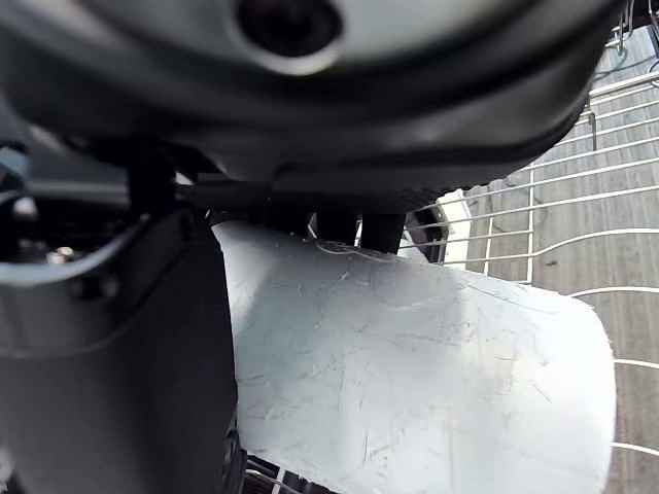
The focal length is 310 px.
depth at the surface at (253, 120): 50 millimeters
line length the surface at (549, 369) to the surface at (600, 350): 13 millimeters
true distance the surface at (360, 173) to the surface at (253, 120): 23 millimeters
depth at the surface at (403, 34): 42 millimeters
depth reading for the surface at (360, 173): 63 millimeters
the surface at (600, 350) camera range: 76 millimeters
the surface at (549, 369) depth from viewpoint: 76 millimeters
